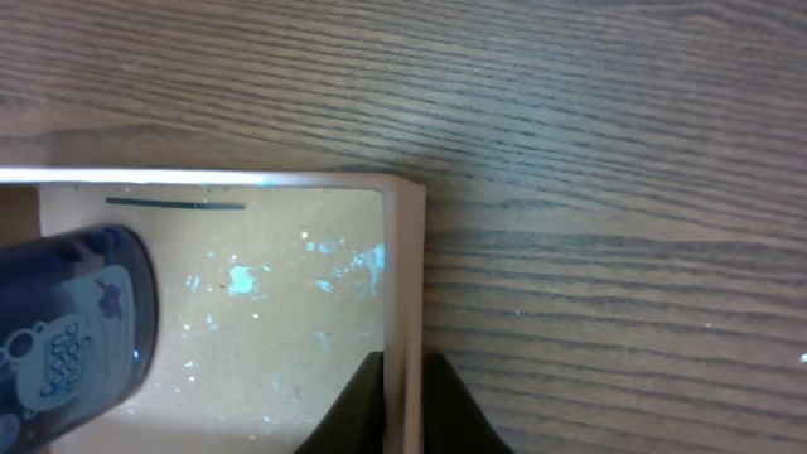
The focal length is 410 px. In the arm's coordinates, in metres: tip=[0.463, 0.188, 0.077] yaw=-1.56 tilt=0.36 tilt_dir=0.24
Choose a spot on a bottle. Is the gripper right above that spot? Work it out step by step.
Bottle: pixel (77, 276)
Where the gripper would land: (416, 297)
Gap right in the picture ≈ -0.124 m
Gap up in the picture ≈ 0.011 m
Picture right, in the arm's axes = (cos(yaw), sin(yaw)) = (cos(-1.56), sin(-1.56)) = (0.011, -1.000)
Picture up, in the arm's axes = (-sin(yaw), cos(yaw)) = (1.000, 0.011)
Move = gap right × picture right + gap up × picture up = -0.124 × (0.011, -1.000) + 0.011 × (1.000, 0.011) = (0.010, 0.124) m
Target = tip + move = (0.463, 0.188) + (0.010, 0.124) = (0.473, 0.312) m
Distance to move = √(0.010² + 0.124²) = 0.124 m
Lined up (within 0.02 m)? 0.124 ≥ 0.02, so no
